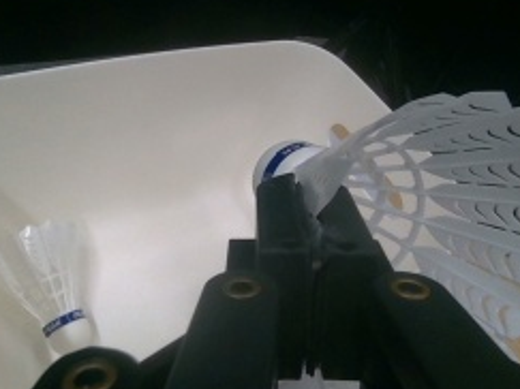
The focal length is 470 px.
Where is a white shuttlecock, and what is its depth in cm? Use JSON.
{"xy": [37, 263], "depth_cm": 28.3}
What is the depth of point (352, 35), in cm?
149.1
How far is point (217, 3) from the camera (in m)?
1.315
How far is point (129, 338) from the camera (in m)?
0.316
